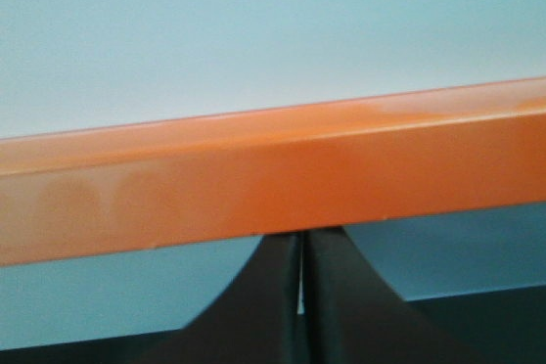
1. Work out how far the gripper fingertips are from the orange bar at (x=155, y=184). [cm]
3.9
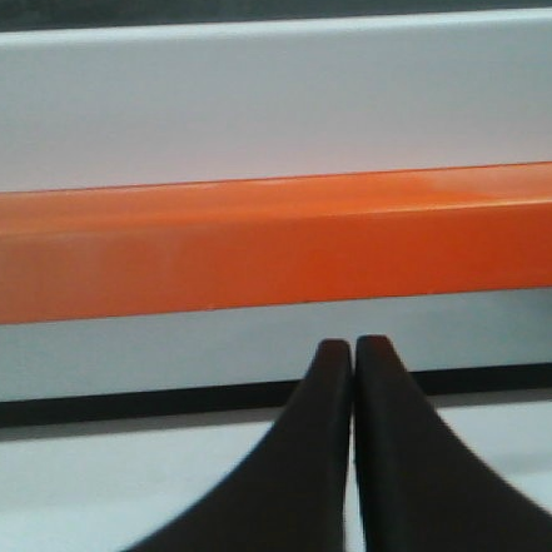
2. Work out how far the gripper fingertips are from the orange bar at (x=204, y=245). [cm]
4.1
